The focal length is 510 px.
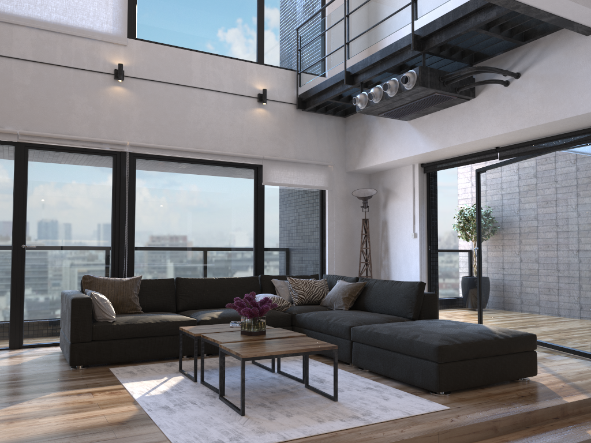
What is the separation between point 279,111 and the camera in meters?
6.49

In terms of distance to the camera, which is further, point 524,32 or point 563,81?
point 524,32

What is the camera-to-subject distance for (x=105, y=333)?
13.8 ft

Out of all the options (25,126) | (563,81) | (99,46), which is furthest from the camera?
(99,46)

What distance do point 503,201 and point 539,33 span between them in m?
2.17

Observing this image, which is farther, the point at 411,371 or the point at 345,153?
the point at 345,153

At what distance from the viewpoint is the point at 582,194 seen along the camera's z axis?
4.83 m

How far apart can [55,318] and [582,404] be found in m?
4.72

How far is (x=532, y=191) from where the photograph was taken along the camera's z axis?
552 centimetres

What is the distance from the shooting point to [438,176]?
43.8 meters

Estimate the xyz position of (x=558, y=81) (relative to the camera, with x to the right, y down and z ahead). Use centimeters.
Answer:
(218, -123, 425)

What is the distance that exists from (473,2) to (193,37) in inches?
130

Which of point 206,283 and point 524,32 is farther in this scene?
point 206,283

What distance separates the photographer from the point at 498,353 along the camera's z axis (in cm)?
361

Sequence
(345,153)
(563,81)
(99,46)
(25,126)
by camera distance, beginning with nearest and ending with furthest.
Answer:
(563,81) < (25,126) < (99,46) < (345,153)

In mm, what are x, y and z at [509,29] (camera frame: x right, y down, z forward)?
(1848, -1722, 4410)

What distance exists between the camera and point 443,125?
5.38 metres

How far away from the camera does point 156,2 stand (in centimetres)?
585

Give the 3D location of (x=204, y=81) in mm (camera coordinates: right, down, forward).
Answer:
(-1076, -1746, 6019)

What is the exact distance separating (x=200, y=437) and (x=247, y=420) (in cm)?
34

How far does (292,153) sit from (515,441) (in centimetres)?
448

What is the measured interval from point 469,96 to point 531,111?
68 centimetres

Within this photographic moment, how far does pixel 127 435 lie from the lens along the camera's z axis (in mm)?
2639
